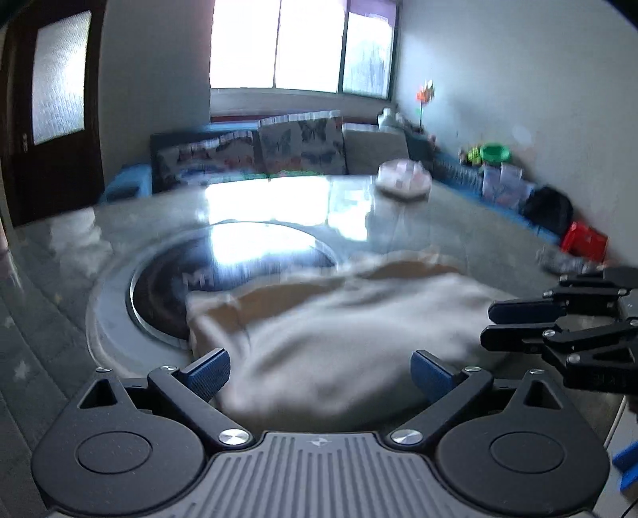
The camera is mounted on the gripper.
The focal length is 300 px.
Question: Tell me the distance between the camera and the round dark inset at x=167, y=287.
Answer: 27.9 cm.

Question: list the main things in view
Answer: beige cloth, grey table, dark circular inset, black grippers, sofa, cushions, window, door, flower, red item, green item

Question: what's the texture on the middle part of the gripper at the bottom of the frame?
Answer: parallel raised ridges

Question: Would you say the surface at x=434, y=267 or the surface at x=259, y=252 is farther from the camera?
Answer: The surface at x=259, y=252.

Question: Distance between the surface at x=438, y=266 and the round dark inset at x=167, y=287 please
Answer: 28.6 cm.

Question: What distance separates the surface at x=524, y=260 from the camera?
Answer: 40.0 cm.

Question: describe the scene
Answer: A black gripper faces a shiny grey table with a beige cloth lying partly over a dark circular inset. Behind it are a blue sofa with cushions, a bright window and a dark door with a glass panel. Another black gripper reaches in from the right, and assorted items sit along the right wall.

